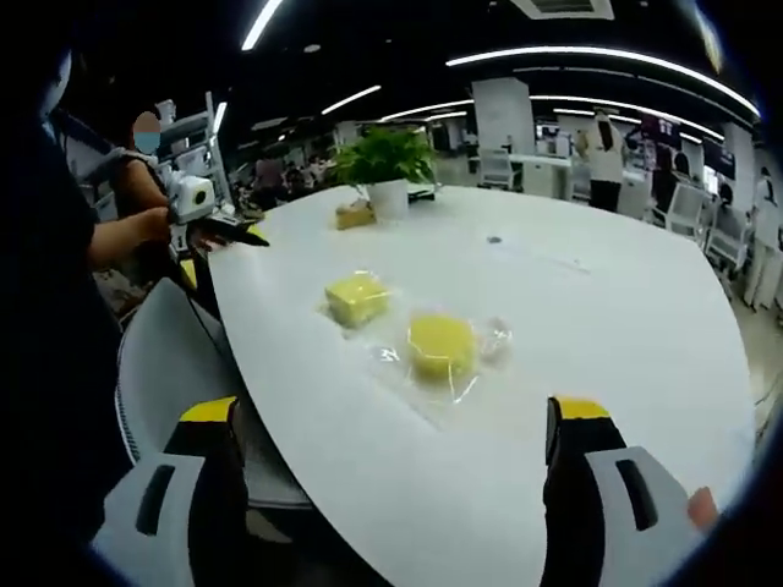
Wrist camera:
Question: In a re-render with exponential distance fog, which would show stronger contrast, the square yellow silicone block at (357, 299) or the potted plant?
Answer: the square yellow silicone block

Question: With a depth crop keeping only points farther than some threshold, which of the round yellow block at (442, 341) or the potted plant could be kept while the other is removed?
Answer: the potted plant

Question: With y growing downward, would a filter keeping objects whose y is greater than the y of the round yellow block at (442, 341) keep the potted plant?
Answer: no

